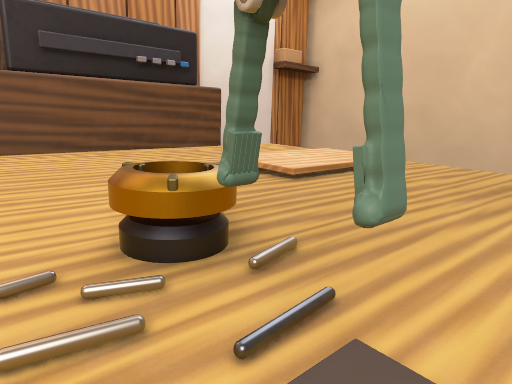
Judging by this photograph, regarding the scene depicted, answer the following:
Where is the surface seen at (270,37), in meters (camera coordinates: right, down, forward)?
(0.099, -1.050, 2.441)

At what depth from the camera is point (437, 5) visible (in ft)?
6.595

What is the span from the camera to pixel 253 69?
24.2 cm

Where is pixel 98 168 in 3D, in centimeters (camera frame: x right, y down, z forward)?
(-37.9, -5.7, 86.5)

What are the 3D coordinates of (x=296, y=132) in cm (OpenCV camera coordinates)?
(31.6, -46.4, 280.0)

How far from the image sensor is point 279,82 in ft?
8.500

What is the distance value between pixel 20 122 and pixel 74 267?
98.6 centimetres

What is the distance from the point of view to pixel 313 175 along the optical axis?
0.869 metres

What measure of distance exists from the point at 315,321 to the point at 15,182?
66.4cm

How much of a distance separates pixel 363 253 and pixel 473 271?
0.345 feet

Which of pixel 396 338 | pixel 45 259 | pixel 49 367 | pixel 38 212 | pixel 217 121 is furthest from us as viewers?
pixel 217 121

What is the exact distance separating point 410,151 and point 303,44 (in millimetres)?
1130

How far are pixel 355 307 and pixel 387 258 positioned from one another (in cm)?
11.8

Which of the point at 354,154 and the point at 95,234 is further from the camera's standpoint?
the point at 95,234

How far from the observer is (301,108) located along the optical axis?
2.786 meters

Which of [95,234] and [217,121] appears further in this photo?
[217,121]

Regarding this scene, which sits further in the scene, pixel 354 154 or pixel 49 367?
pixel 49 367

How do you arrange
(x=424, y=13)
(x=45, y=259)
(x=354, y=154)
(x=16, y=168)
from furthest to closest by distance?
(x=424, y=13)
(x=16, y=168)
(x=45, y=259)
(x=354, y=154)

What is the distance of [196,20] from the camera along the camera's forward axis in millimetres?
2074

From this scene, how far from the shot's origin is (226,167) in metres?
0.253

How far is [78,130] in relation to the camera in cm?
121.3

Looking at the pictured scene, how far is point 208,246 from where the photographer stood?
366 millimetres

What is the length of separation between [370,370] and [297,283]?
0.380ft
